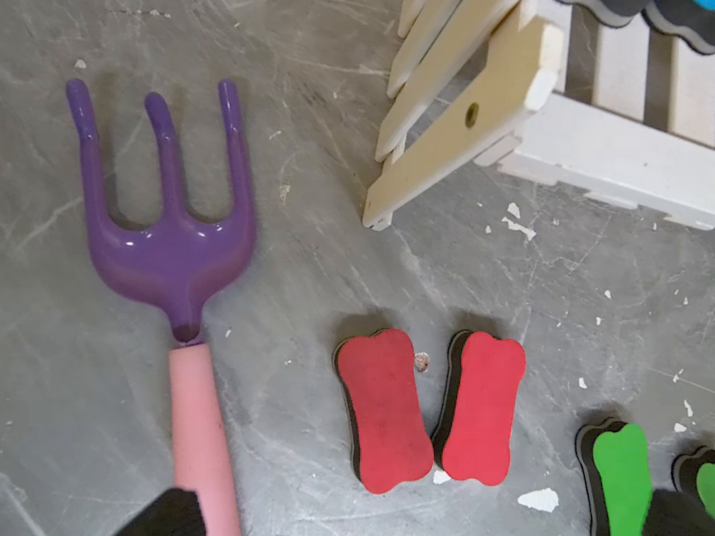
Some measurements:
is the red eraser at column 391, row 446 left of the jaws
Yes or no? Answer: yes
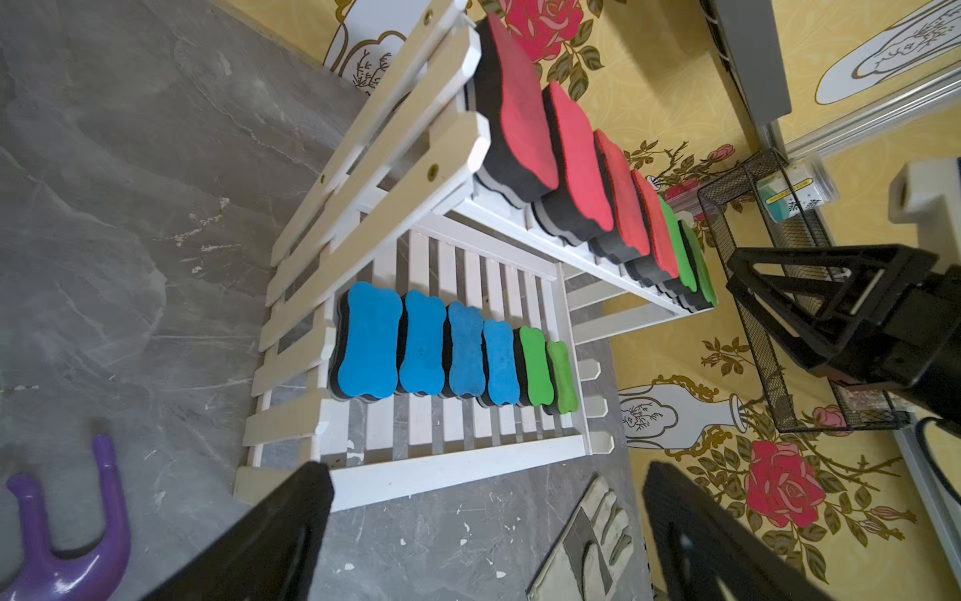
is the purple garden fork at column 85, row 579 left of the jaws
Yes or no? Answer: yes
